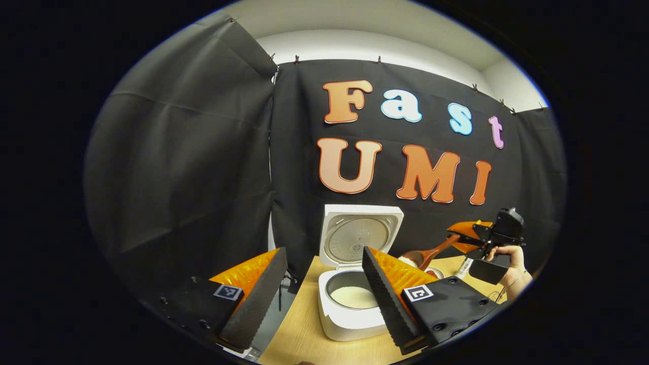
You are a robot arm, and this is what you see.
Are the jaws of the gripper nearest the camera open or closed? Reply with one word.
Open
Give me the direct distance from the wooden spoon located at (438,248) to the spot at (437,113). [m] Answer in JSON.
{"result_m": 0.842}
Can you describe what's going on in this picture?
A wide fisheye view looks past two orange-and-black gripper jaws at a white rice cooker on a light wooden table. On the right, a person's hand holds another orange-and-black gripper near a brown spoon. Behind the table, black curtains carry large colourful letters spelling "Fast UMI".
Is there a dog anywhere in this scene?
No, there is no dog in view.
